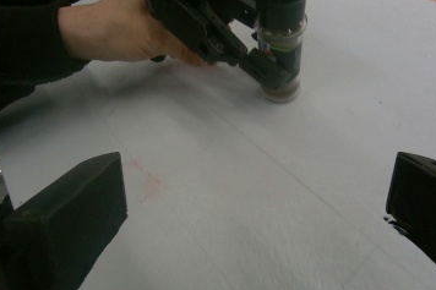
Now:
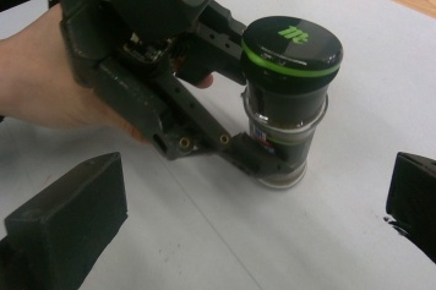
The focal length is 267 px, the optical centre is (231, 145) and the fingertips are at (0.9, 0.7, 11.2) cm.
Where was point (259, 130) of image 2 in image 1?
[265, 42]
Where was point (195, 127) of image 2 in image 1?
[224, 40]
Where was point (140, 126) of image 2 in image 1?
[190, 42]
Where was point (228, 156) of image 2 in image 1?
[246, 61]
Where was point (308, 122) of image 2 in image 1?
[295, 31]
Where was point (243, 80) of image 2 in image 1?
[253, 23]
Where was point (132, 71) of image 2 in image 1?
[189, 1]
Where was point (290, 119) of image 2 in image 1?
[284, 27]
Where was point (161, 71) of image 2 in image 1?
[204, 5]
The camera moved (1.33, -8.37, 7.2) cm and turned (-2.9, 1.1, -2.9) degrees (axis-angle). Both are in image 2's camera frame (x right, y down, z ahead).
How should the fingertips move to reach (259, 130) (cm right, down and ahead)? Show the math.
Match in image 1: (265, 42)
Lens distortion: small
With the camera's turn undone = (265, 42) rotated by (2.9, -1.1, 2.9) degrees = (266, 28)
Disparity in y = 28 - 130 = -102 px
Pixels from centre = 28 - 145 = -117 px
Depth = (focal length * move down - pixels from centre * move ahead) / disparity = (267 * (-8.37) - (-117) * 7.2) / (-102) = (-2234.79 - (-842.4)) / (-102) = -1392.39 / (-102) = 13.7 cm
Right of the camera = (x - centre x) * depth / focal length = (259 - 231) * 13.7 / 267 = 1.4 cm
Down from the camera = (y - centre y) * depth / focal length = (130 - 145) * 13.7 / 267 = -0.8 cm
Offset = (right, down, depth) - fingertips = (1.4, -0.8, 13.7) - (0.9, 0.7, 11.2) = (0.5, -1.5, 2.5) cm
If I closed now, would that point be between the fingertips? no
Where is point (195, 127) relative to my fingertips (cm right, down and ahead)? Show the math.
Match in image 1: (224, 40)
Lens distortion: small
With the camera's turn undone = (224, 40) rotated by (2.9, -1.1, 2.9) degrees = (224, 24)
Disparity in y = 24 - 127 = -103 px
Pixels from centre = 24 - 145 = -121 px
Depth = (focal length * move down - pixels from centre * move ahead) / disparity = (267 * (-8.37) - (-121) * 7.2) / (-103) = (-2234.79 - (-871.2)) / (-103) = -1363.59 / (-103) = 13.2 cm
Right of the camera = (x - centre x) * depth / focal length = (195 - 231) * 13.2 / 267 = -1.8 cm
Down from the camera = (y - centre y) * depth / focal length = (127 - 145) * 13.2 / 267 = -0.9 cm
Offset = (right, down, depth) - fingertips = (-1.8, -0.9, 13.2) - (0.9, 0.7, 11.2) = (-2.7, -1.6, 2.0) cm
If I closed now, would that point be between the fingertips? no
